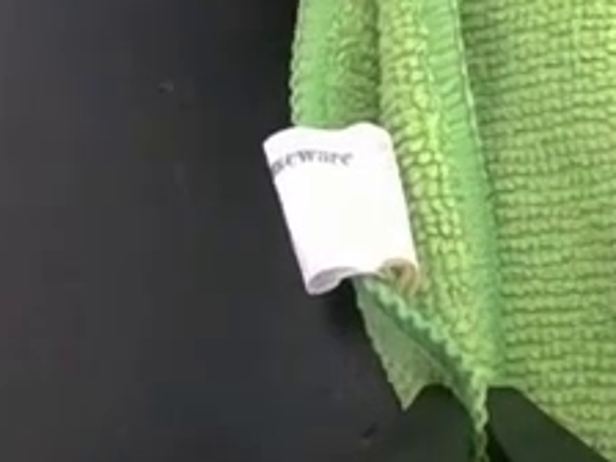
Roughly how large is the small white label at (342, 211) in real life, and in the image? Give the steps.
True span ≈ 2.0 cm
Endpoints: (328, 129), (353, 276)
Apparent span = √((353 - 328)² + (276 - 129)²) = 149 px
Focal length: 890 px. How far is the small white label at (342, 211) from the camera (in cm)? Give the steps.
Depth = focal length × true span / apparent span = 890 × 2.0 / 149 = 11.9 cm
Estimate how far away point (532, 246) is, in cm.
11.6
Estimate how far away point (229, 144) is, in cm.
13.1
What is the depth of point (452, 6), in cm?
12.3
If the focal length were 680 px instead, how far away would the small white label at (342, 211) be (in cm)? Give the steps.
Depth = focal length × true span / apparent span = 680 × 2.0 / 149 = 9.1 cm
